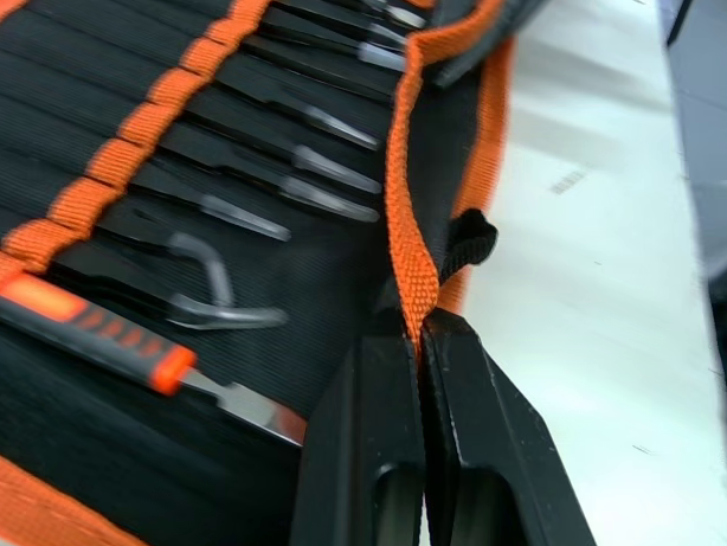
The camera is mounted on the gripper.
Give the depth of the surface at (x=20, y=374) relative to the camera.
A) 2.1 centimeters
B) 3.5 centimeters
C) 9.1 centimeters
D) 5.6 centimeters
C)
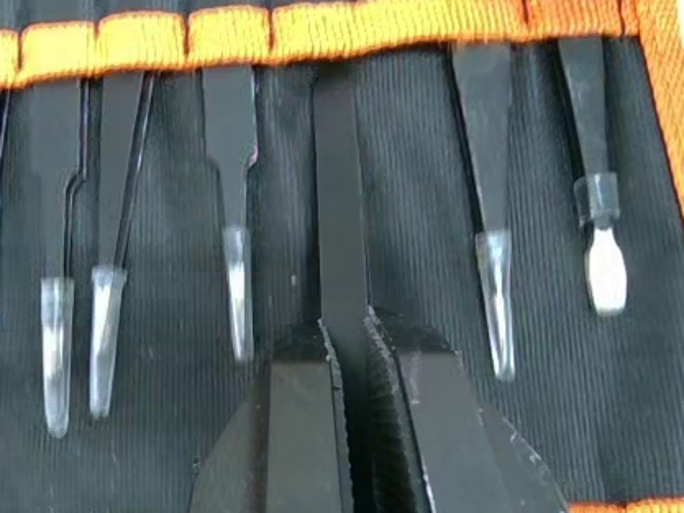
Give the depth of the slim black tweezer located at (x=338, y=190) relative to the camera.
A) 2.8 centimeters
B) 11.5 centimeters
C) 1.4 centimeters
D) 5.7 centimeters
B)
